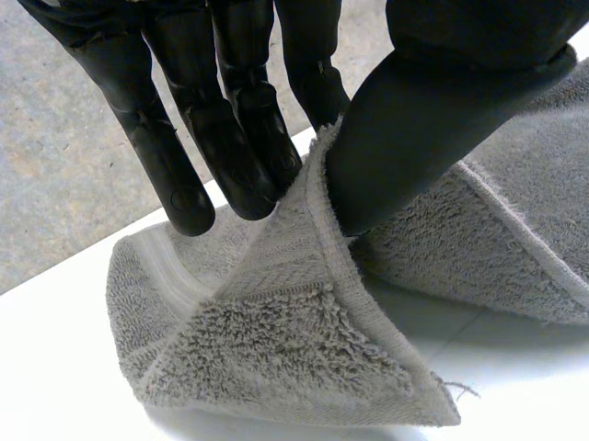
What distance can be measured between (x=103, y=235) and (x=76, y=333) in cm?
24.8

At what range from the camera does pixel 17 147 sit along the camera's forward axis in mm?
515

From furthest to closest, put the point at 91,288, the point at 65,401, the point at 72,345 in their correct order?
the point at 91,288 > the point at 72,345 > the point at 65,401

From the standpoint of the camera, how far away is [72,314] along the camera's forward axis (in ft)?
1.39

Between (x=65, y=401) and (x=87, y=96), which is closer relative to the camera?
(x=65, y=401)

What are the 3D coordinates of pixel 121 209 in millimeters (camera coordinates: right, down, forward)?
(-291, -23, 601)

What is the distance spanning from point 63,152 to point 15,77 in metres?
0.11

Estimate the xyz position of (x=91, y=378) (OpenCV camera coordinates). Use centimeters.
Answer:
(-18.1, 13.8, 31.8)

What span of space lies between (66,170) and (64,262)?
0.15 meters

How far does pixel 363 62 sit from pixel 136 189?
520mm

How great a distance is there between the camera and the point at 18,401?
1.061 feet

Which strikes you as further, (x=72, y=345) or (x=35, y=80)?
(x=35, y=80)

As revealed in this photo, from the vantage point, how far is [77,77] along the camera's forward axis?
1.729 feet

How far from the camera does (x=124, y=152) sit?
0.58 metres

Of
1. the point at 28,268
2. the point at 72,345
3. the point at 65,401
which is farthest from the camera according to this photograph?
the point at 28,268

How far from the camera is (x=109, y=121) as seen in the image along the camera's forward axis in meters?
0.56

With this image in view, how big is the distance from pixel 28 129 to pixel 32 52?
4.11 inches

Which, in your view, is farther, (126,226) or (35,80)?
(126,226)

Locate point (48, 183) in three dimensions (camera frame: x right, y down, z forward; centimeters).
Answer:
(-37.5, -6.1, 54.3)

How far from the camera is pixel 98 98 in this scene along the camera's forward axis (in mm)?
546

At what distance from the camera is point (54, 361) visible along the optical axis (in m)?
0.36

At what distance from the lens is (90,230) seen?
0.59m

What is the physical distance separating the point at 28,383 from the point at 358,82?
72.8 centimetres
